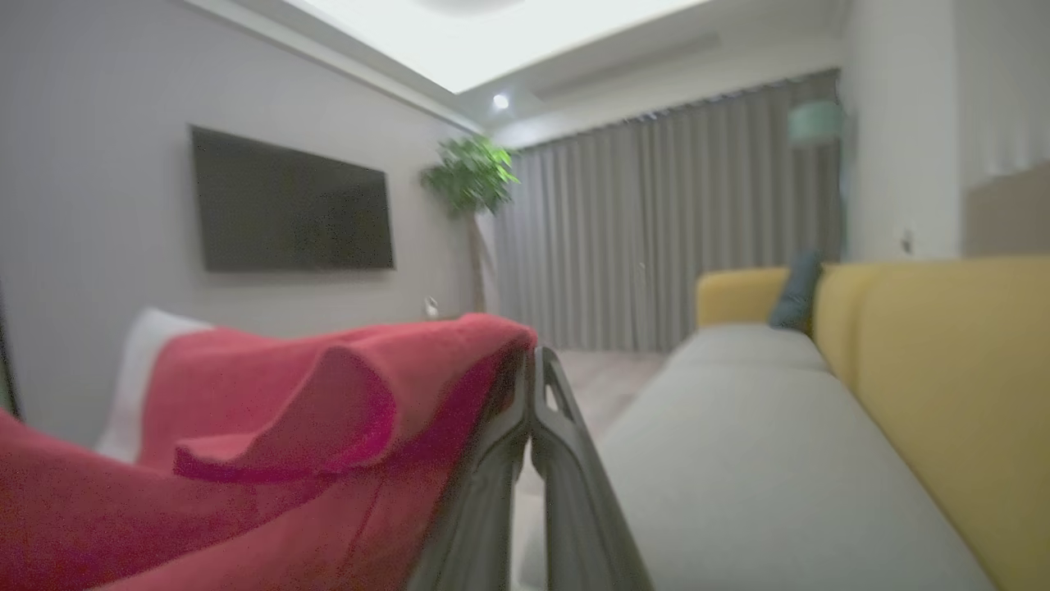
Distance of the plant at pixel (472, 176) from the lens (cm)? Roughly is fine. 348 centimetres
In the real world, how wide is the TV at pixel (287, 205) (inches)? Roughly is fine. 30 inches
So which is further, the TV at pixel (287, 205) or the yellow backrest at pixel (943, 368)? The TV
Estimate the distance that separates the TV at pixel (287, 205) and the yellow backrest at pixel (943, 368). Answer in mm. 2883 millimetres
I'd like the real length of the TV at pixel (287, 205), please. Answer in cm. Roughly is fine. 121 centimetres
